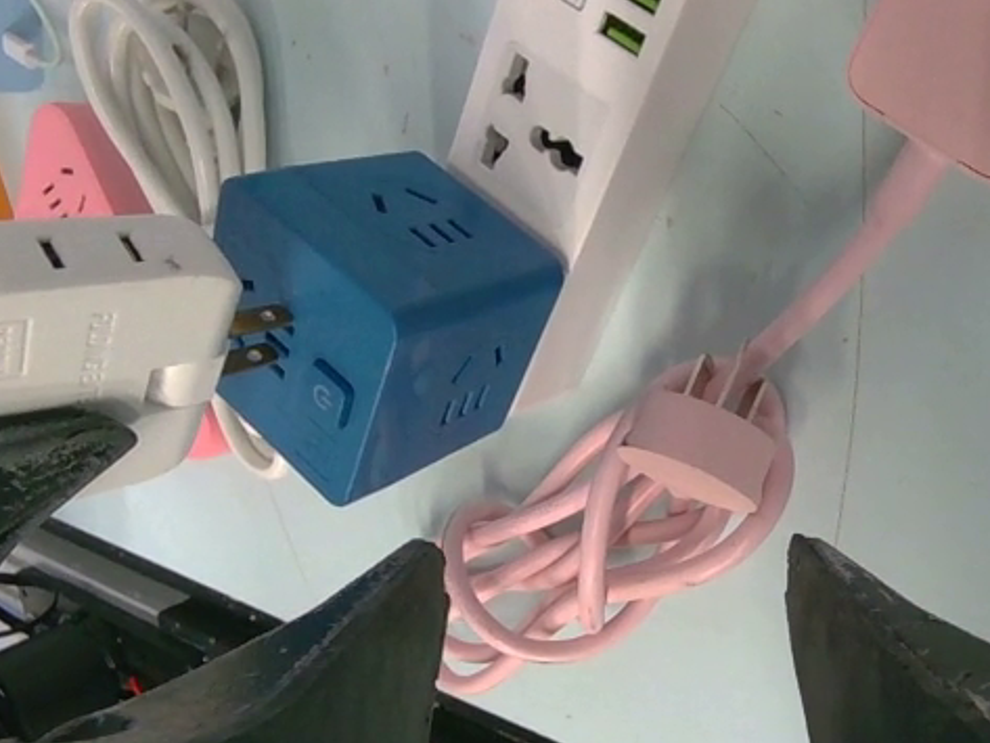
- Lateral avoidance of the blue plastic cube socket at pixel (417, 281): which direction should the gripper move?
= right
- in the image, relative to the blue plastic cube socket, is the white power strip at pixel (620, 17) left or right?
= right
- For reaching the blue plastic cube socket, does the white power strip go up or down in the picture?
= down
